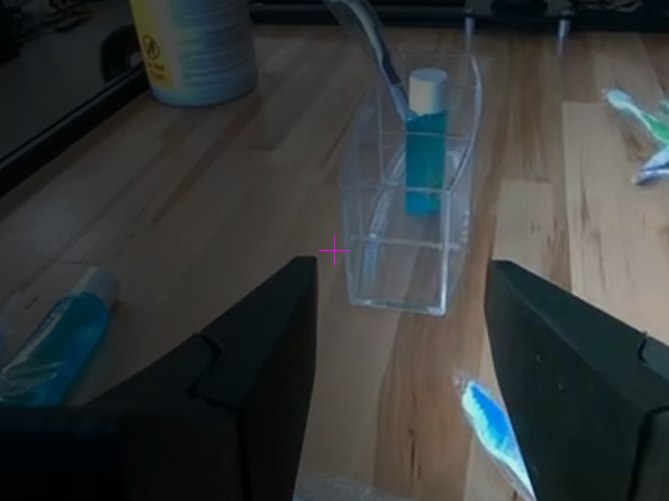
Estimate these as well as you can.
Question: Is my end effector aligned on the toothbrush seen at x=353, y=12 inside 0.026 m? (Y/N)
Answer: N

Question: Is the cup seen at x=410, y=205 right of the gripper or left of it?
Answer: right

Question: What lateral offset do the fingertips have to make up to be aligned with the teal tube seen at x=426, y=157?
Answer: right by 0.04 m

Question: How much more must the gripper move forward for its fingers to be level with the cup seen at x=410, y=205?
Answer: around 0.27 m

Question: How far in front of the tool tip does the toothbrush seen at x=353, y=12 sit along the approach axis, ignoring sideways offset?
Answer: around 0.24 m

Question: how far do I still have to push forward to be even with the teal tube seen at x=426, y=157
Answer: around 0.26 m

